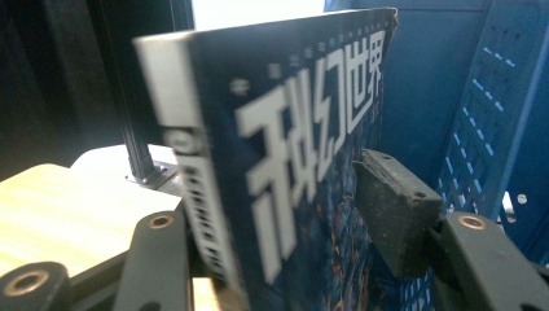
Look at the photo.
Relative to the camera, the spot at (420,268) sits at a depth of 8 cm.
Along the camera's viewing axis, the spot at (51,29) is 113 cm out.
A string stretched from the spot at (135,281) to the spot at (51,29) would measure 149 cm.
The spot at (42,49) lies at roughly 111 cm from the camera.
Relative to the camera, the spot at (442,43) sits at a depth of 18 cm.
